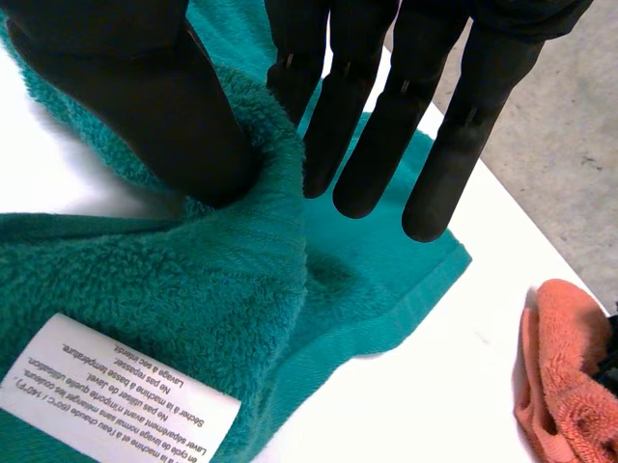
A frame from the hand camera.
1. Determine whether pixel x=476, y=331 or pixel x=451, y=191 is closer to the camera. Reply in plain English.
Pixel x=451, y=191, it seems.
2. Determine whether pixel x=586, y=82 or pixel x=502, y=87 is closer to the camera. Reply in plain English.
Pixel x=502, y=87, it seems.
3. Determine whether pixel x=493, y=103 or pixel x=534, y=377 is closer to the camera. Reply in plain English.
Pixel x=493, y=103, it seems.
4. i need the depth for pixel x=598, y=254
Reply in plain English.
It's 21.8 inches away.
